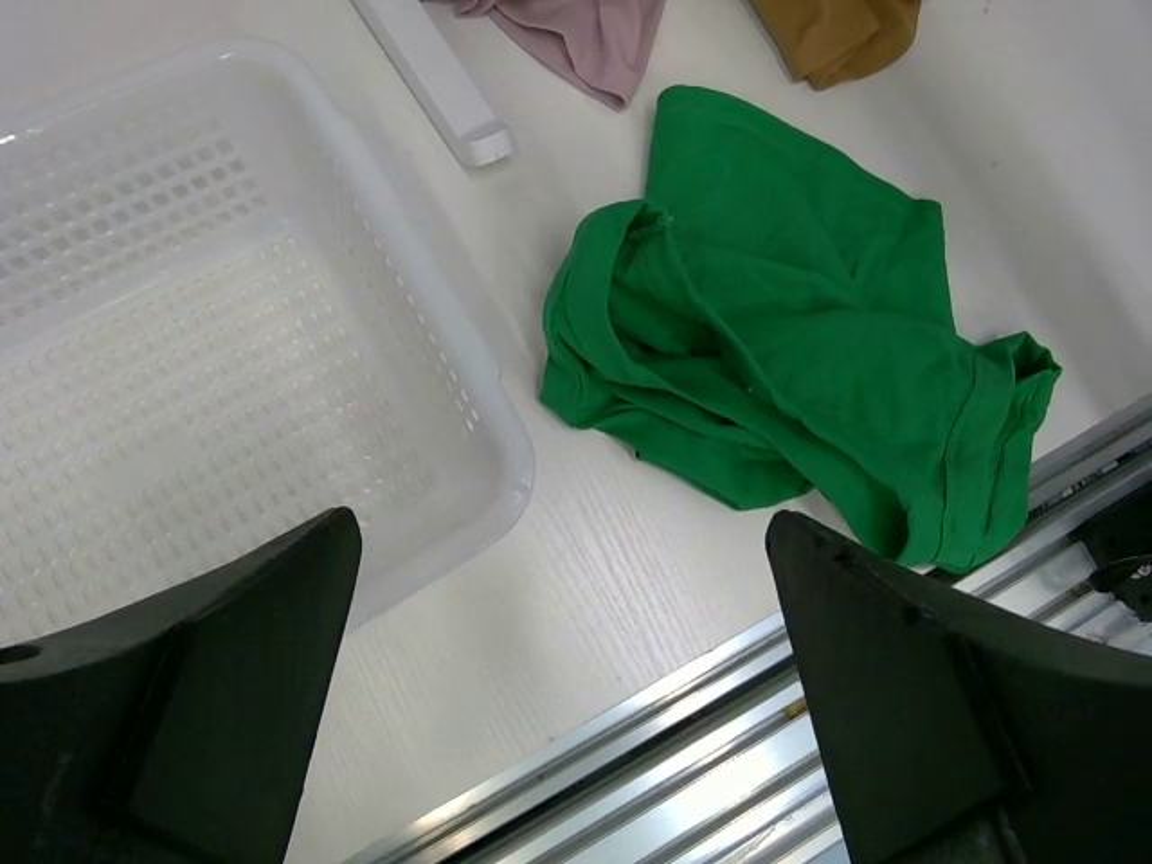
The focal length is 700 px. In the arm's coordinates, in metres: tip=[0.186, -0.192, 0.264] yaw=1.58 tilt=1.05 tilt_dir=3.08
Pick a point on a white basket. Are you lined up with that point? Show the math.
White basket: at (180, 360)
Where the gripper would land, going straight down: (515, 553)
Error right in the image ≈ -0.191 m
Error up in the image ≈ 0.103 m
Image right, in the arm's axes = (cos(yaw), sin(yaw)) = (cos(1.58), sin(1.58)) = (-0.009, 1.000)
Image up, in the arm's axes = (-sin(yaw), cos(yaw)) = (-1.000, -0.009)
Move = error right × image right + error up × image up = -0.191 × (-0.009, 1.000) + 0.103 × (-1.000, -0.009) = (-0.101, -0.192) m
New position = tip + move = (0.186, -0.192) + (-0.101, -0.192) = (0.085, -0.384) m
Length of the move = √((-0.101)² + (-0.192)²) = 0.217 m
Lined up (within 0.02 m)? 0.217 ≥ 0.02, so no
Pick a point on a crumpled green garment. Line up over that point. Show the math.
Crumpled green garment: at (792, 378)
Where the gripper would land, going straight down: (515, 553)
Error right in the image ≈ 0.149 m
Error up in the image ≈ 0.098 m
Image right, in the arm's axes = (cos(yaw), sin(yaw)) = (cos(1.58), sin(1.58)) = (-0.009, 1.000)
Image up, in the arm's axes = (-sin(yaw), cos(yaw)) = (-1.000, -0.009)
Move = error right × image right + error up × image up = 0.149 × (-0.009, 1.000) + 0.098 × (-1.000, -0.009) = (-0.099, 0.148) m
New position = tip + move = (0.186, -0.192) + (-0.099, 0.148) = (0.087, -0.044) m
Length of the move = √((-0.099)² + 0.148²) = 0.178 m
Lined up before the move (within 0.02 m)? 0.178 ≥ 0.02, so no
